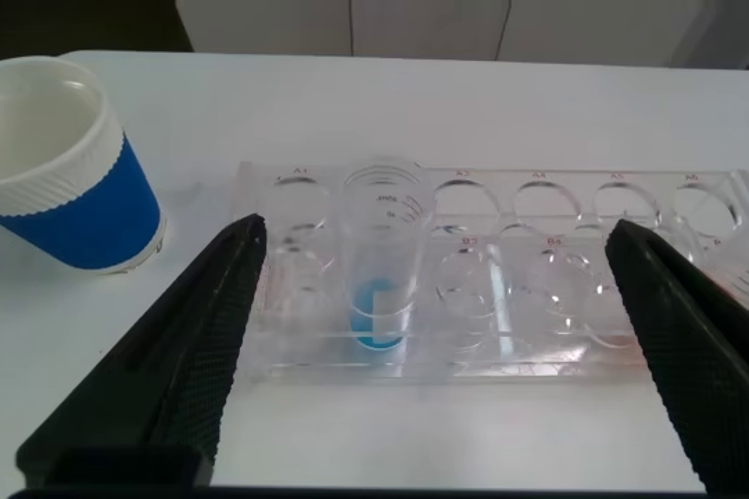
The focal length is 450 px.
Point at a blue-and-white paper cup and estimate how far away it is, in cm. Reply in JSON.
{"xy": [56, 167], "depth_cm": 17.6}
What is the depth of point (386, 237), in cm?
13.8
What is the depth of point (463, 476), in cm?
20.5
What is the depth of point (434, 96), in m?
0.331
